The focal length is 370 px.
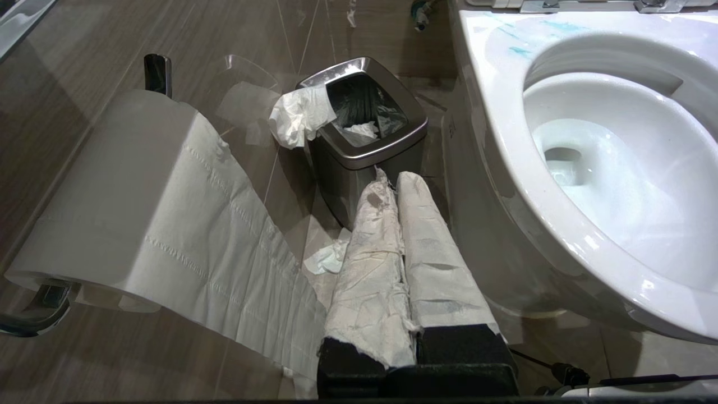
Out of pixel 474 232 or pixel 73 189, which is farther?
pixel 474 232

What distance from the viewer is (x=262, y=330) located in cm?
31.2

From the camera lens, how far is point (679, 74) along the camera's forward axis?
0.522m

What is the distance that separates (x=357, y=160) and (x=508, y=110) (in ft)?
0.786

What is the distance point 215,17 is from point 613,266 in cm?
48.1

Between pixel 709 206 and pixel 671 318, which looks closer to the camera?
pixel 671 318

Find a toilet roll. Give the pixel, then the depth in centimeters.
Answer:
[129, 196], 17.3 centimeters

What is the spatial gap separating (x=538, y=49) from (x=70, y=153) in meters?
0.550

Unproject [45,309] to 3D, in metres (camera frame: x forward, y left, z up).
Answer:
(0.154, 0.132, -0.043)

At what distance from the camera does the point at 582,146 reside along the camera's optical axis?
0.632 meters

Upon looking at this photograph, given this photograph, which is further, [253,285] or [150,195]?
[253,285]

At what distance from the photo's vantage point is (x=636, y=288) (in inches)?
13.25

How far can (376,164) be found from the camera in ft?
2.049

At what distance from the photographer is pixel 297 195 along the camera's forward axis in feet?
2.579

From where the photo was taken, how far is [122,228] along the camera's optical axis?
16.6 cm

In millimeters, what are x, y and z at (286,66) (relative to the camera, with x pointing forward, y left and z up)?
(657, 127, 253)

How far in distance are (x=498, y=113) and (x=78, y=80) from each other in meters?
0.424

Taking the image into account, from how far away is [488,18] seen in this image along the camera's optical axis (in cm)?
55.6
